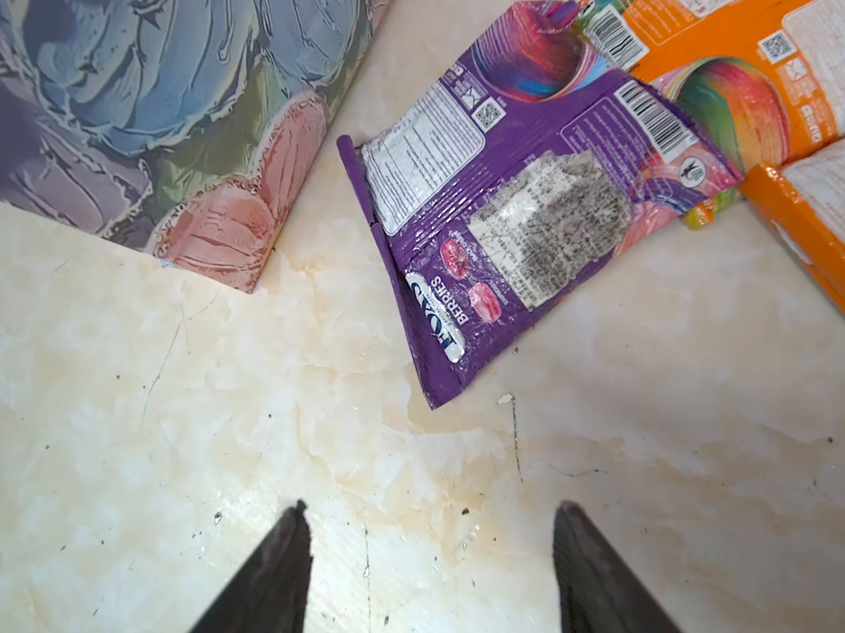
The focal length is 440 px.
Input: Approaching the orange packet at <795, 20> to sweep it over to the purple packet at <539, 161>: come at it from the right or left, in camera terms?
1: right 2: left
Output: 1
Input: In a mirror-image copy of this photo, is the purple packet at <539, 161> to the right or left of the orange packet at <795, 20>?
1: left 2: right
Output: 2
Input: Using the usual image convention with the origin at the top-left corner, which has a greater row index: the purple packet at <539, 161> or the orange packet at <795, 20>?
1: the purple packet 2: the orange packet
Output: 1
